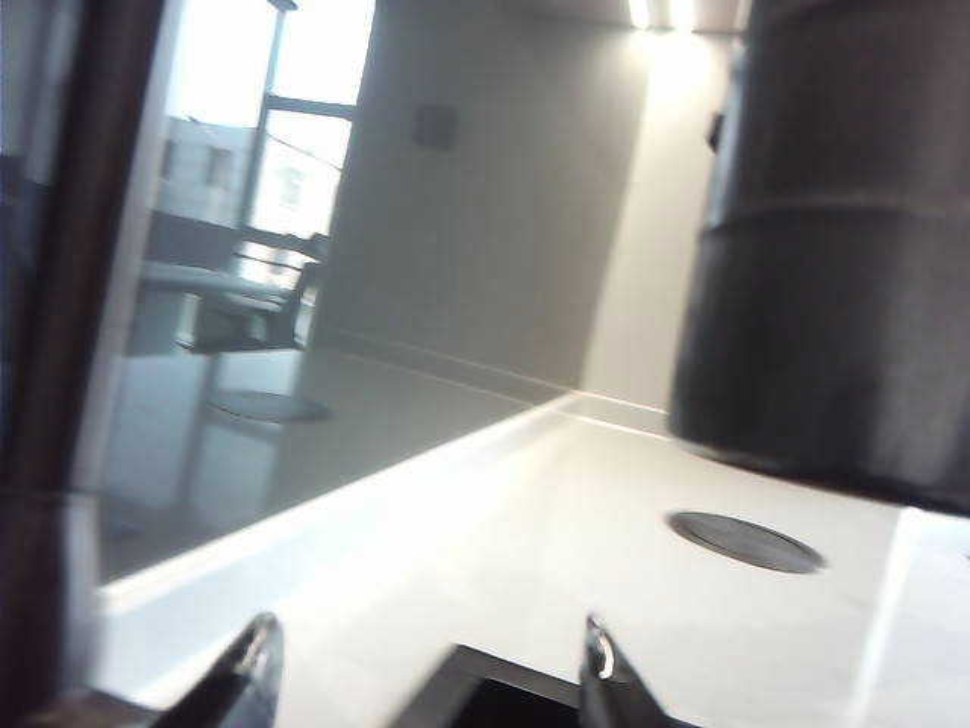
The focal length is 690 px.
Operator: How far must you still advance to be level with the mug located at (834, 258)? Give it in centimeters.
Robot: 4.7 cm
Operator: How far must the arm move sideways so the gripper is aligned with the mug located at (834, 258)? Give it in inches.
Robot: Right 2.6 in
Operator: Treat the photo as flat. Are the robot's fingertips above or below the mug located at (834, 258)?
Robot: Below
